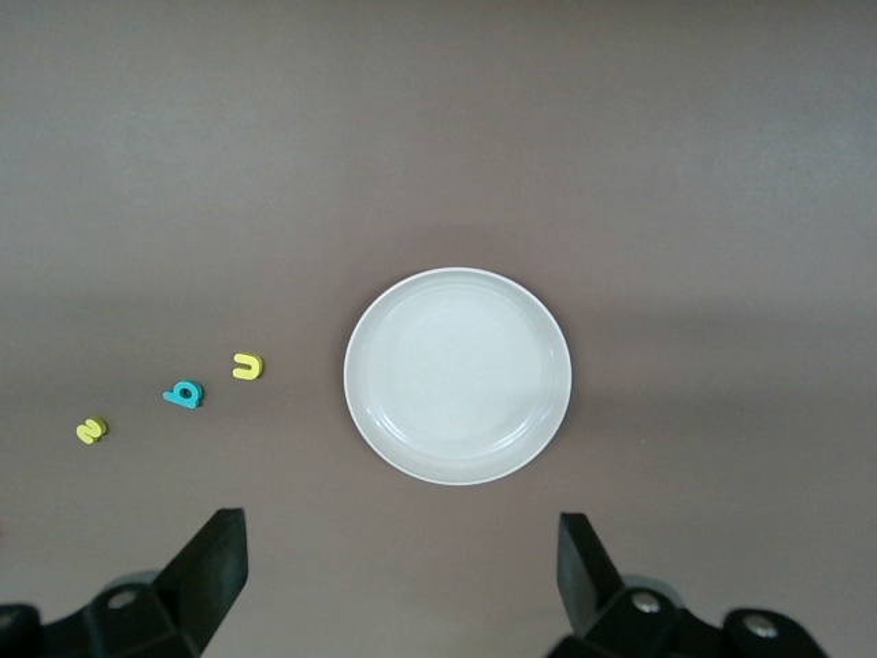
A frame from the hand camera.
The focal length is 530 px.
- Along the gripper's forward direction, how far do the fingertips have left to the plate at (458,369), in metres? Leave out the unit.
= 0.318
